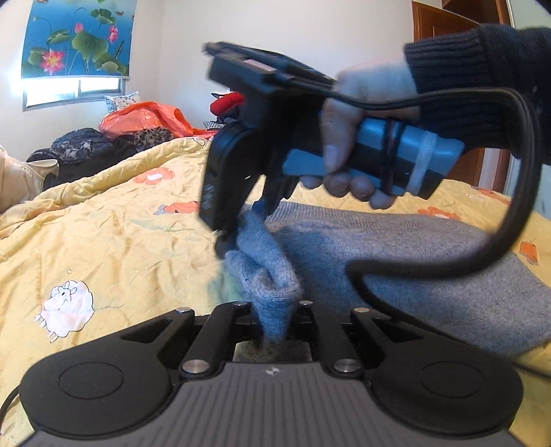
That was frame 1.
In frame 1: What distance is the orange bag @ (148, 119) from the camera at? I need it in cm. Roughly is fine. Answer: 84 cm.
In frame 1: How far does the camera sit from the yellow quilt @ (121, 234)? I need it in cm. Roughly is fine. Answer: 28 cm.
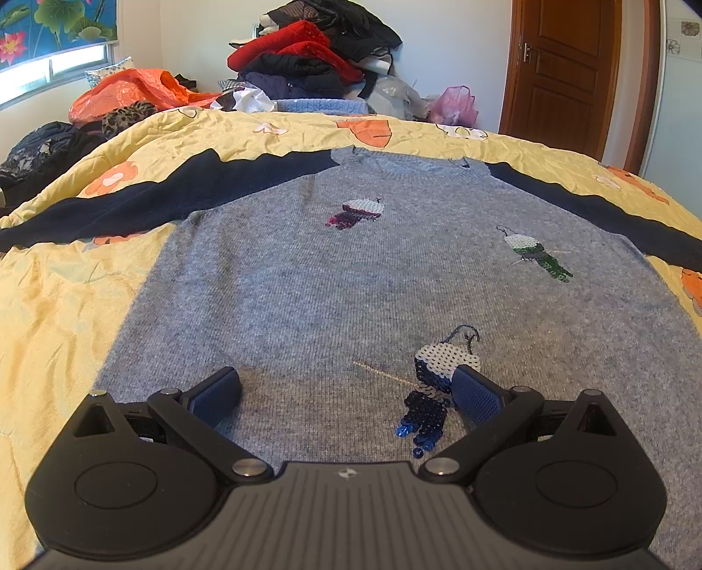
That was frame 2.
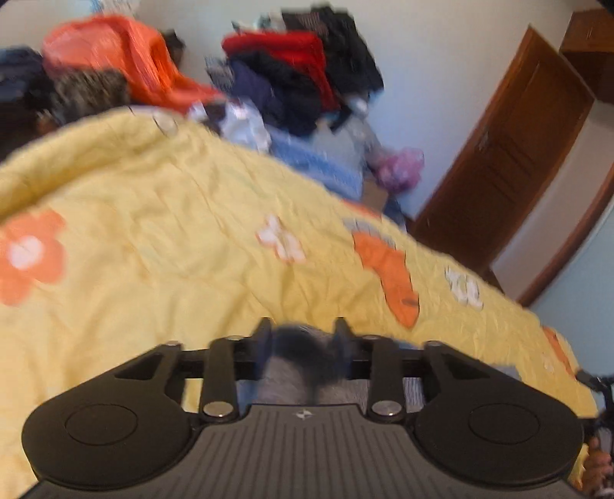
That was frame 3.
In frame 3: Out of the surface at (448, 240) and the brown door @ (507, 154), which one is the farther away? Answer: The surface at (448, 240).
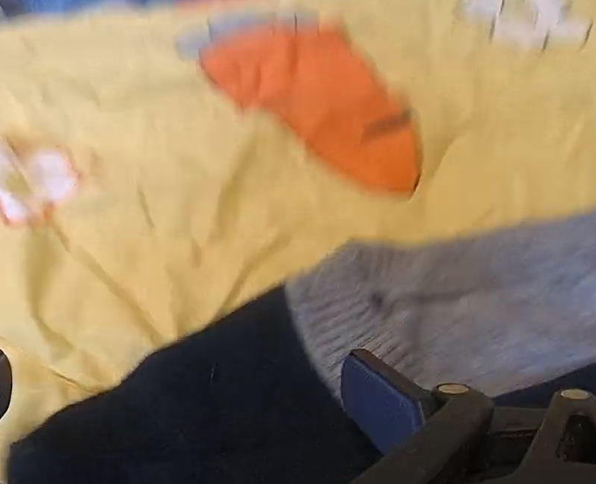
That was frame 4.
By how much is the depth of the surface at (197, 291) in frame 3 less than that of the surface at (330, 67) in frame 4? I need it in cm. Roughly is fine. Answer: 9 cm.
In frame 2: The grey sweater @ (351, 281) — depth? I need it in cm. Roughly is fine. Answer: 20 cm.
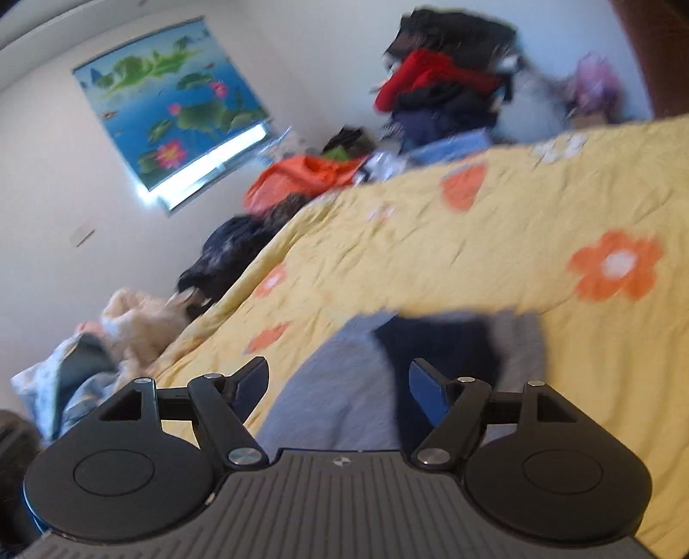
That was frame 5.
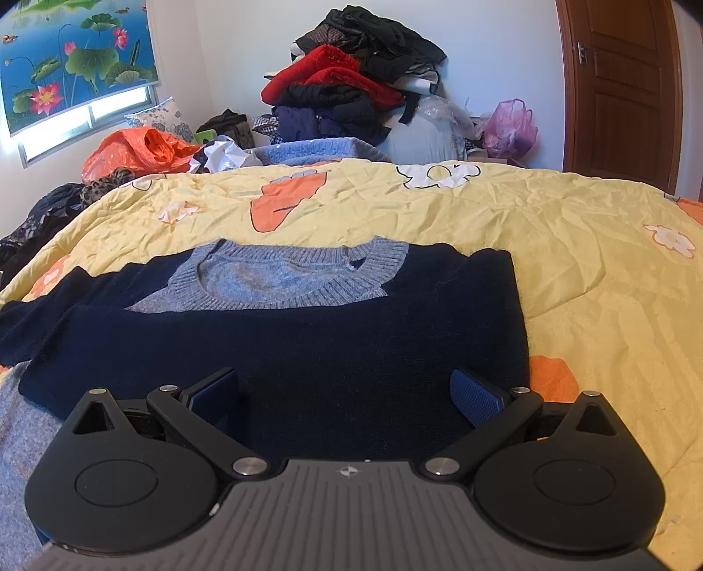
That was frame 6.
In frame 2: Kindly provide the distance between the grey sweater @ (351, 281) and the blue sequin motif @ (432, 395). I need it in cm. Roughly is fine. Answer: 9 cm.
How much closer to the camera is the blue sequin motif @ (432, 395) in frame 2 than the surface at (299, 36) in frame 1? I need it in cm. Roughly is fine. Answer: 180 cm.
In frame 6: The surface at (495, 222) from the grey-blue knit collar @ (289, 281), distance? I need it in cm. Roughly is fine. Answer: 18 cm.
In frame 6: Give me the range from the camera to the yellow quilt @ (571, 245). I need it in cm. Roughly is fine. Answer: 22 cm.
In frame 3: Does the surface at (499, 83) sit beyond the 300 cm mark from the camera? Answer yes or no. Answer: No.
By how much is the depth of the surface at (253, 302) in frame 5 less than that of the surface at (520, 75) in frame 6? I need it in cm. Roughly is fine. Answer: 80 cm.
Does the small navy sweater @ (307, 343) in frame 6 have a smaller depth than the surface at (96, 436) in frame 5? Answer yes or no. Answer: No.
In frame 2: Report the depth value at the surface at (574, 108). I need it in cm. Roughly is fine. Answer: 166 cm.
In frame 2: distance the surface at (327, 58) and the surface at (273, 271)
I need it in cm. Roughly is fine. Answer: 161 cm.
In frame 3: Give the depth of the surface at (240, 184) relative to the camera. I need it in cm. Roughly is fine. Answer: 36 cm.
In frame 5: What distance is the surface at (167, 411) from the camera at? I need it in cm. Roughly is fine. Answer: 8 cm.
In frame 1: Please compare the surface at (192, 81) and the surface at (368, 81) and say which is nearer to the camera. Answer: The surface at (368, 81).
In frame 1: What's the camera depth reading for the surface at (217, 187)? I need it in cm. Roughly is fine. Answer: 17 cm.
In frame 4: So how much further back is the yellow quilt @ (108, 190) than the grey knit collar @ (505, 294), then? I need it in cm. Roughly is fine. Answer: 4 cm.
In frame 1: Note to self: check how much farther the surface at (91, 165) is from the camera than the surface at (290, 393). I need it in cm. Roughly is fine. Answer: 46 cm.
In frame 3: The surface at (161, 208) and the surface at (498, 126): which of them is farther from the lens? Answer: The surface at (498, 126).
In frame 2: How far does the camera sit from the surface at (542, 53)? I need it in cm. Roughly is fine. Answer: 147 cm.
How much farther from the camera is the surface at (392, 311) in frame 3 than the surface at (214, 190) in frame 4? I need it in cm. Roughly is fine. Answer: 8 cm.
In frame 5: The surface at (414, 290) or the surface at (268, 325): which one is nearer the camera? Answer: The surface at (414, 290).
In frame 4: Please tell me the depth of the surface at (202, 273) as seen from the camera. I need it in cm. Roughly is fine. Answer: 21 cm.
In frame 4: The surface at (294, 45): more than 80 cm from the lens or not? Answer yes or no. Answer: No.
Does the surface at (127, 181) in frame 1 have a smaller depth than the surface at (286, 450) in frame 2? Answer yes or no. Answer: No.
